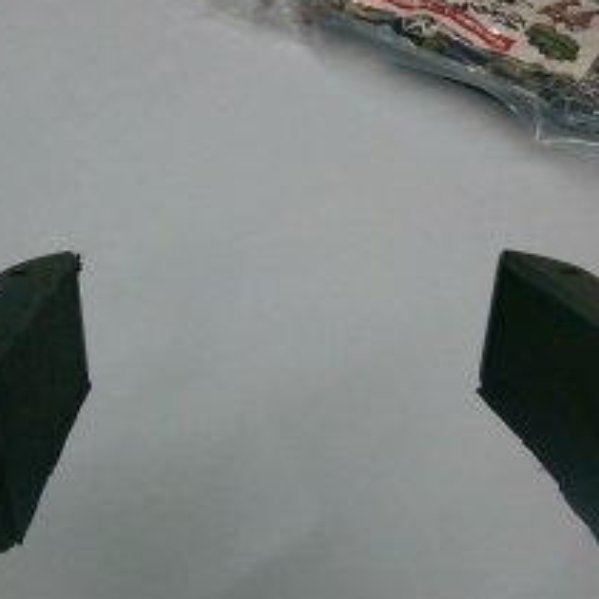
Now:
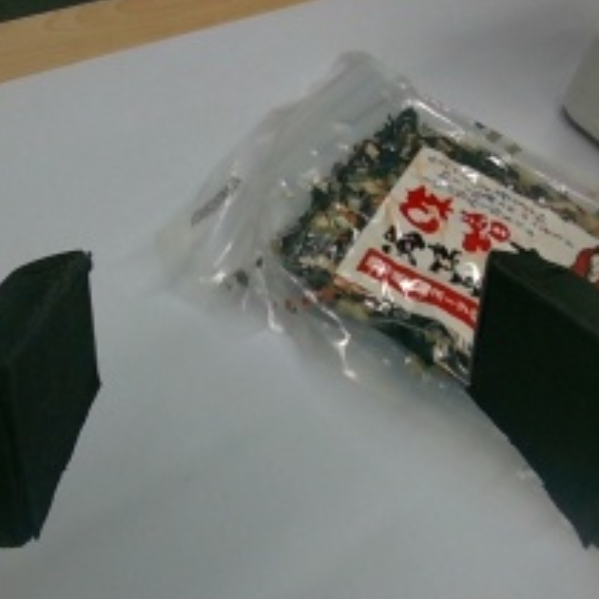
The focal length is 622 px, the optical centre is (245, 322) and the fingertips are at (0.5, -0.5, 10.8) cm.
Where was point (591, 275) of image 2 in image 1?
[564, 15]
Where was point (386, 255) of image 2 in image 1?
out of view
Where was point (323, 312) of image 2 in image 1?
[335, 17]
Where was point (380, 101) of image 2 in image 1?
out of view
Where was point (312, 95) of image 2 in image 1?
out of view
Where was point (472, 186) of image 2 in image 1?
out of view
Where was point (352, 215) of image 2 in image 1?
out of view
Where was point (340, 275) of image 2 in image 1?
out of view
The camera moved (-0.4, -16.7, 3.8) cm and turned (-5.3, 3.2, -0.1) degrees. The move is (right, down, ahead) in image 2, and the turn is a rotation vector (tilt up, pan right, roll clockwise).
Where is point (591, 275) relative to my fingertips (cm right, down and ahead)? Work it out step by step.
In image 1: (564, 15)
Lens distortion: small
Corrected for the turn = (564, 15) rotated by (5.3, -3.2, 0.1) degrees = (537, -50)
Shift in y = -50 − 275 = -325 px
Pixels from centre = -50 − 322 = -372 px
Depth = (focal length × move down − pixels from centre × move ahead) ÷ shift = (622 × (-16.7) − (-372) × 3.8) ÷ (-325) = (-10387.4 − (-1413.6)) ÷ (-325) = -8973.8 ÷ (-325) = 27.6 cm
Right of the camera ≈ 15.5 cm
Down from the camera ≈ -2.1 cm
Offset = (right, down, depth) − fingertips = (15.5, -2.1, 27.6) − (0.5, -0.5, 10.8) = (15.0, -1.6, 16.8) cm
Is that point where the fingertips would close? no
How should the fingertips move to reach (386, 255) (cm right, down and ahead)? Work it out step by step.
In image 1: out of view, so can't triangulate
Estimated depth ≈ 25.9 cm
Right of the camera = (x − centre x) × depth ÷ focal length = (386 − 245) × 25.9 ÷ 622 = 5.9 cm
Down from the camera = (y − centre y) × depth ÷ focal length = (255 − 322) × 25.9 ÷ 622 = -2.8 cm
Offset = (right, down, depth) − fingertips = (5.9, -2.8, 25.9) − (0.5, -0.5, 10.8) = (5.4, -2.3, 15.1) cm
Is that point where the fingertips would close? no
